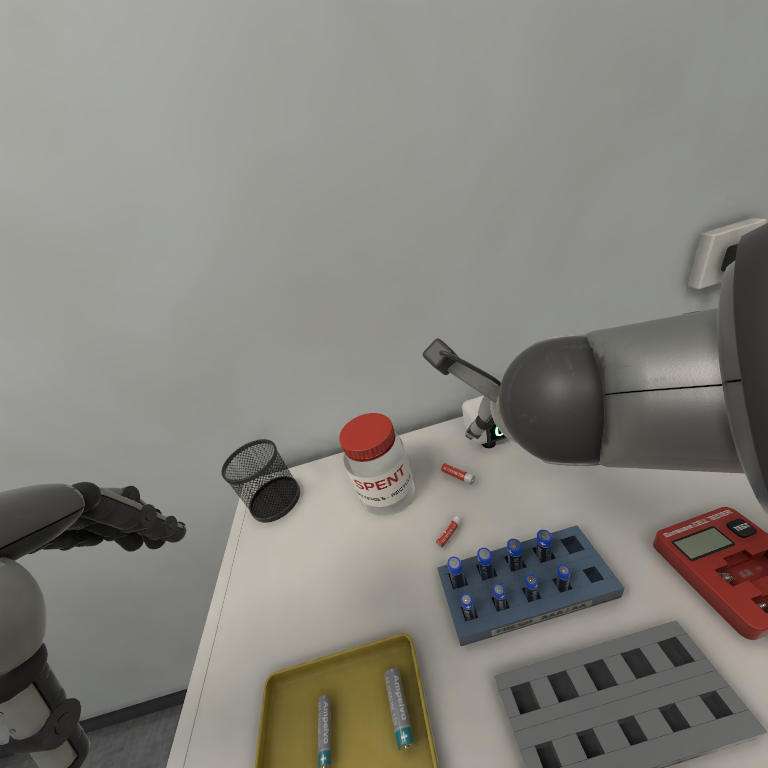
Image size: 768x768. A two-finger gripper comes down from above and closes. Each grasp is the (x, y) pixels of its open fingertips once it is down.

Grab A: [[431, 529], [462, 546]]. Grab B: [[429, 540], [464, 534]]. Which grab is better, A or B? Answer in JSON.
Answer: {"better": "A", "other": "slips"}

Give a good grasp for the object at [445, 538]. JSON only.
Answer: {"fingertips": [[439, 526], [460, 540]]}

